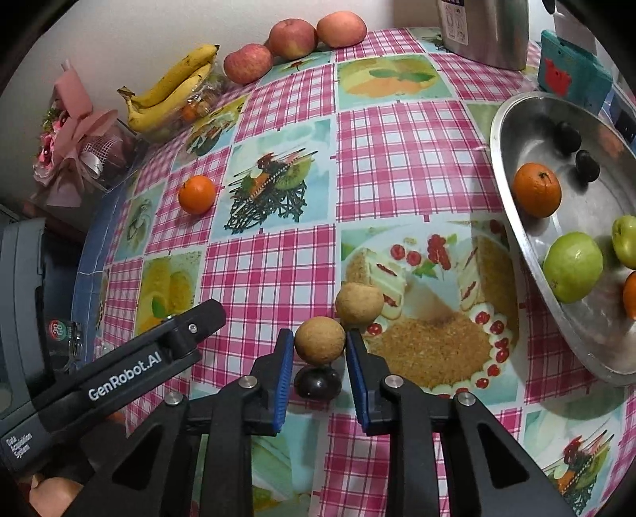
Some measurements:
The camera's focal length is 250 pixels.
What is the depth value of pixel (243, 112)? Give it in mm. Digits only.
258

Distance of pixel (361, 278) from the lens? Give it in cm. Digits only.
15.1

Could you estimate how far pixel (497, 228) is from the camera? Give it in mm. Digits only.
124

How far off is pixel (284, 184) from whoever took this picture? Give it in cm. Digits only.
19.5

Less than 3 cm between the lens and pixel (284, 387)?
No

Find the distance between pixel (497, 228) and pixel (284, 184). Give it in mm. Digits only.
167

